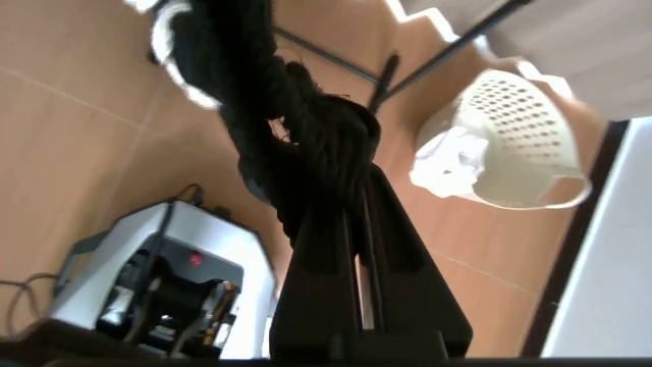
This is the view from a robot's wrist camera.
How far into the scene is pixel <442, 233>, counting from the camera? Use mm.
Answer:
1288 mm
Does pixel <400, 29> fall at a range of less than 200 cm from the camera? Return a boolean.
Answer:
true
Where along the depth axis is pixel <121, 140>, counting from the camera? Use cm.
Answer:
109.9 cm
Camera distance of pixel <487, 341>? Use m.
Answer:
1.331 m
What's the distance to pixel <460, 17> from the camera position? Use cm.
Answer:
116.1 cm
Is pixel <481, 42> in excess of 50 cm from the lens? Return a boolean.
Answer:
true
